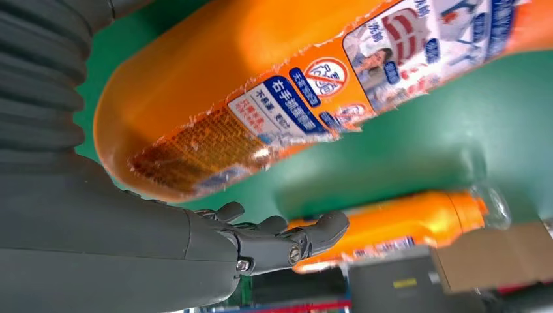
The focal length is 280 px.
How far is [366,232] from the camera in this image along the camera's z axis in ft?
1.239

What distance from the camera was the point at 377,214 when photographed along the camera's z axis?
0.388 m

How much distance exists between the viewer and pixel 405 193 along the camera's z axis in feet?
1.318

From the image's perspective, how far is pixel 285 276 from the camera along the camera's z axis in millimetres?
774

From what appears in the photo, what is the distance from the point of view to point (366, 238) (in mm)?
377

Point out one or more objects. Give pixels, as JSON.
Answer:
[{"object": "bottle", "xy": [260, 77]}]

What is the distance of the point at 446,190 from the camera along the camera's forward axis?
396 millimetres

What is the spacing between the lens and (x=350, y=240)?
1.247 ft
